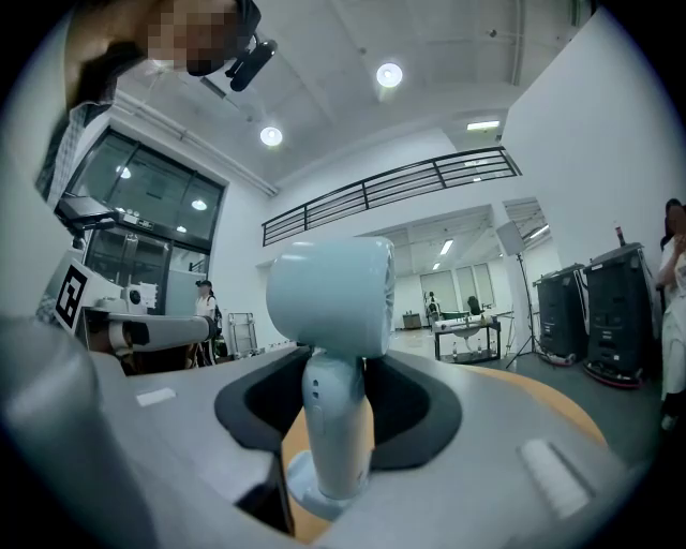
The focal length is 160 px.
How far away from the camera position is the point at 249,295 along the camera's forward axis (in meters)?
3.424

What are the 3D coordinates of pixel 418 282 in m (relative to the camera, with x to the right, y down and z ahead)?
(2.672, 0.417, 5.357)

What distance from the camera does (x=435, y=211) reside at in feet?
6.897

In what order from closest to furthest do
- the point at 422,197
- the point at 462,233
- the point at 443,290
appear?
1. the point at 422,197
2. the point at 462,233
3. the point at 443,290

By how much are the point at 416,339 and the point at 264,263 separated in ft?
14.320

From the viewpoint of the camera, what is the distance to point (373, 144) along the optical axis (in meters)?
3.034

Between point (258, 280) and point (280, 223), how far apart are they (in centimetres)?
149.4

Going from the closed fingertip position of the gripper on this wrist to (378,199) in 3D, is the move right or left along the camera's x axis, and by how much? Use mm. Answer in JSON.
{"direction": "right", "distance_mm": 660}

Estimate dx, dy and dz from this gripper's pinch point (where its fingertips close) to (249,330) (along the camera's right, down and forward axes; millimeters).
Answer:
(-2060, 1283, 3076)

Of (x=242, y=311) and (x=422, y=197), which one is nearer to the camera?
(x=422, y=197)

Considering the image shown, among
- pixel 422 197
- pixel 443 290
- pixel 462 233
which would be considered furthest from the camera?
pixel 443 290

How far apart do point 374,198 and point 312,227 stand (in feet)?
4.384

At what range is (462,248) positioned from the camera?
3.645m

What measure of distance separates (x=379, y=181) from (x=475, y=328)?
285.2 cm

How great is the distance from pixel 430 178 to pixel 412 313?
4.313 meters

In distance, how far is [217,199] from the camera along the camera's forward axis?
3.239 metres

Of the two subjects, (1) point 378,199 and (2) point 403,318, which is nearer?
(1) point 378,199

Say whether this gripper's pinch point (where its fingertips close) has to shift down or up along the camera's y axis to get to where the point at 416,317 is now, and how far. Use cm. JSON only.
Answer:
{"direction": "down", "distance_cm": 156.6}

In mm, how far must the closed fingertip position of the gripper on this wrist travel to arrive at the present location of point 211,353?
2412

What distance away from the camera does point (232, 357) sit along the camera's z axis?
270.9cm

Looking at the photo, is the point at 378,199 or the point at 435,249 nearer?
the point at 378,199

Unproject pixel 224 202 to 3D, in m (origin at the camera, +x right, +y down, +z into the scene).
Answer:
(-2.722, -1.586, 3.092)

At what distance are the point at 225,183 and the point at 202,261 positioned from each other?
1.999 meters

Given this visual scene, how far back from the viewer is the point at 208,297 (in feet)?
5.729

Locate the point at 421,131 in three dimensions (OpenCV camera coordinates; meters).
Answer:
(1.685, -2.960, 2.594)

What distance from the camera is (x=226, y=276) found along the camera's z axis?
9.872 ft

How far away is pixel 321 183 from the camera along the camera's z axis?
3.435 meters
